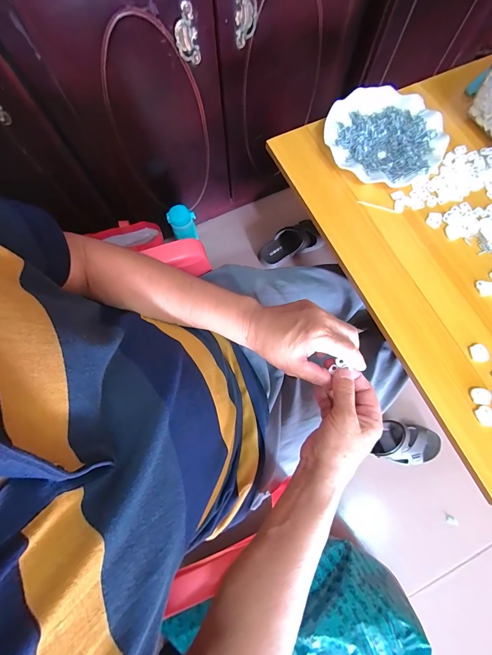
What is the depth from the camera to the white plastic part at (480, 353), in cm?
39.2
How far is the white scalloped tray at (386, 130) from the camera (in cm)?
47.7
